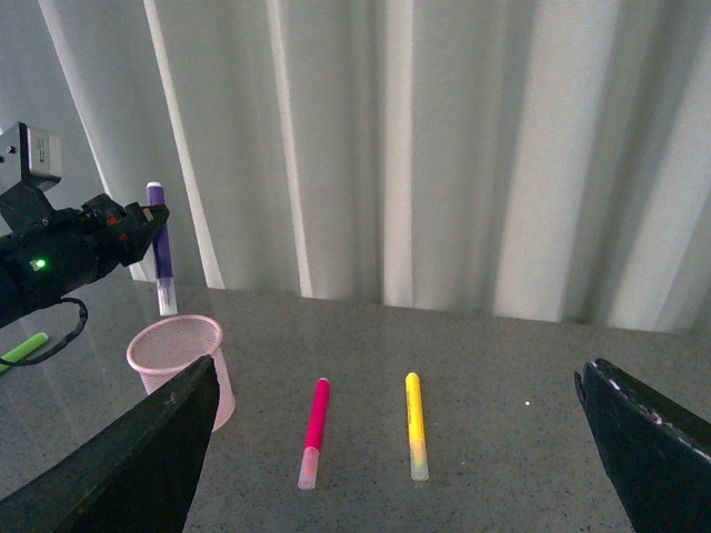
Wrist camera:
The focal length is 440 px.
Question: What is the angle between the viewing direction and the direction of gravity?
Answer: Approximately 63 deg

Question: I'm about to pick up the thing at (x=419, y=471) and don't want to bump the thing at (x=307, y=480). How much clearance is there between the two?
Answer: Approximately 3.4 in

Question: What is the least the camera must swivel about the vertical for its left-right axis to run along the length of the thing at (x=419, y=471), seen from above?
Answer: Approximately 87 deg

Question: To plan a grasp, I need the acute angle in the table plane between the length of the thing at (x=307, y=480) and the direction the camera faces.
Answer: Approximately 4 deg

